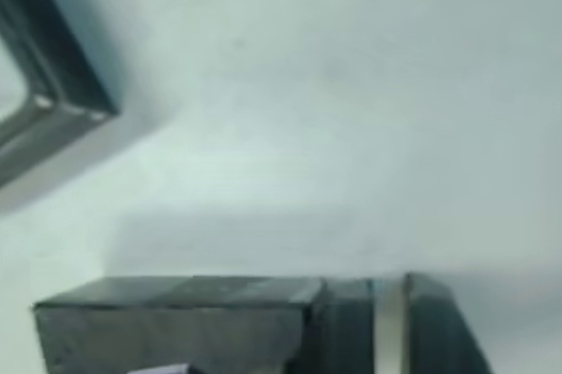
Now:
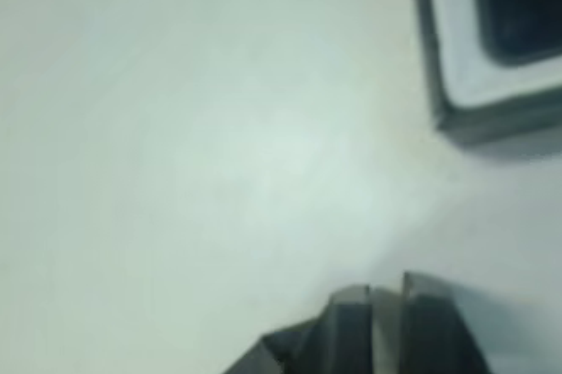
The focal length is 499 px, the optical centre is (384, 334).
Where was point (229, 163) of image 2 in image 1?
out of view
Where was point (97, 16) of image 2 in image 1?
out of view
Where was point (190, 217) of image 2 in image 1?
out of view
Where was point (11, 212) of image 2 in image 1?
out of view
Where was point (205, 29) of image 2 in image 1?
out of view
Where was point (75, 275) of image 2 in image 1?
out of view
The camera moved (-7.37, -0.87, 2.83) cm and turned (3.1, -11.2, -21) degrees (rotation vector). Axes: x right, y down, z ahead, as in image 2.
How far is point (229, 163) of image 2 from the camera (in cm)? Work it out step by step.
In image 1: out of view, so can't triangulate
Estimated depth ≈ 12.7 cm
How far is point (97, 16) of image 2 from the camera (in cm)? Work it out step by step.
In image 1: out of view, so can't triangulate
Estimated depth ≈ 13.1 cm
